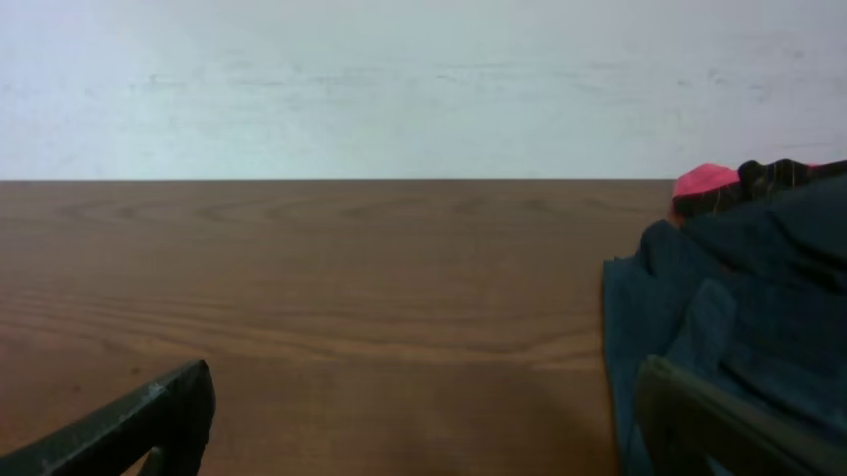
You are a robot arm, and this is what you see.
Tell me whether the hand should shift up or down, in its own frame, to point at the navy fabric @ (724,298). down
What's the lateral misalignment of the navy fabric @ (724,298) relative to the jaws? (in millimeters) 217 millimeters right
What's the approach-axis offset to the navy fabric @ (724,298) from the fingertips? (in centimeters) 19 centimeters
